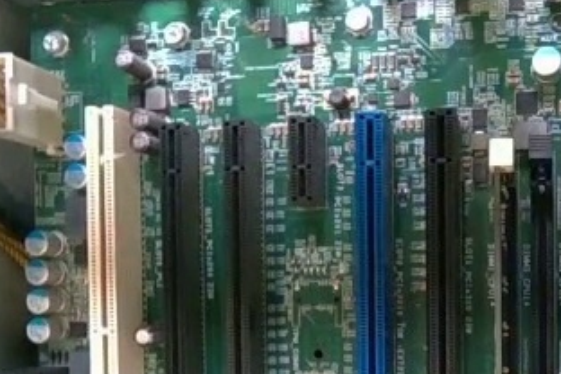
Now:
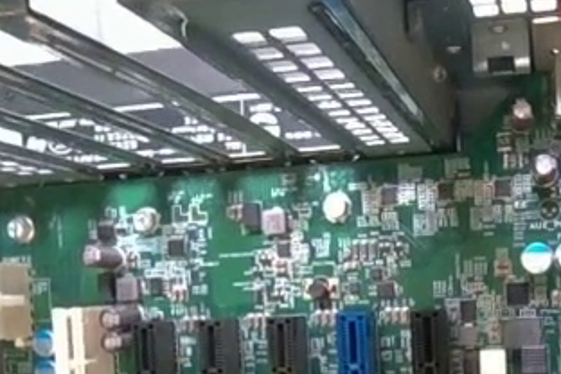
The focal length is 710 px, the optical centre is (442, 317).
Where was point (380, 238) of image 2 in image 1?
[398, 50]
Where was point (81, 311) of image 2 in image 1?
[113, 110]
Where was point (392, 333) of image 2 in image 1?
[407, 140]
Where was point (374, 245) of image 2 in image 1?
[393, 57]
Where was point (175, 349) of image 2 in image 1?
[199, 157]
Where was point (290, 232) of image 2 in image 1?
[313, 45]
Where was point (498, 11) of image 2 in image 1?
out of view
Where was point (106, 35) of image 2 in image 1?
out of view
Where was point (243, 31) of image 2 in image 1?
out of view
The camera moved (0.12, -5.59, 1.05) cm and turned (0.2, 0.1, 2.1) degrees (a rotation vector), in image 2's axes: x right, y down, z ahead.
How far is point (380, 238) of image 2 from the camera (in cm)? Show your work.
Match in image 1: (398, 50)
Lens distortion: small
With the camera's turn undone = (398, 50) rotated by (-0.2, -0.1, -2.1) degrees = (387, 55)
Parallax in y = 55 - 238 = -183 px
Pixels from centre = 55 - 317 = -262 px
Depth = (focal length * move down - pixels from centre * move ahead) / parallax = (710 * (-5.59) - (-262) * 1.05) / (-183) = (-3968.9 - (-275.1)) / (-183) = -3693.8 / (-183) = 20.2 cm
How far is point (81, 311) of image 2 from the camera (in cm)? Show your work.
Match in image 1: (113, 110)
Lens distortion: small
With the camera's turn undone = (113, 110) rotated by (-0.2, -0.1, -2.1) degrees = (104, 125)
Parallax in y = 125 - 311 = -186 px
Pixels from centre = 125 - 317 = -192 px
Depth = (focal length * move down - pixels from centre * move ahead) / parallax = (710 * (-5.59) - (-192) * 1.05) / (-186) = (-3968.9 - (-201.6)) / (-186) = -3767.3 / (-186) = 20.3 cm
